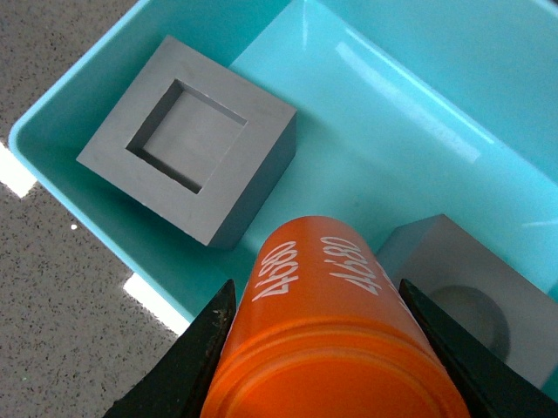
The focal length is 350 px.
<question>distance camera the surface at <80, 404>
Round it. Reply in plain English.</question>
<answer>The estimated depth of the surface at <80, 404> from the camera is 26 cm.</answer>
<question>What depth would a depth sensor at the camera report for the cylinder at <327, 331>? Round it. Reply in plain English.</question>
<answer>Along the camera's viewing axis, the cylinder at <327, 331> is 6 cm out.</answer>
<question>Quick one: depth of the box floor at <349, 166>? Round it. Reply in plain English.</question>
<answer>In camera coordinates, the box floor at <349, 166> has a depth of 27 cm.</answer>
<question>I'm trying to figure out how much farther back the surface at <132, 284> is than the surface at <291, 135>. Any idea? Round it. Reply in plain English.</question>
<answer>In this image, the surface at <132, 284> is behind the surface at <291, 135> by roughly 5 cm.</answer>
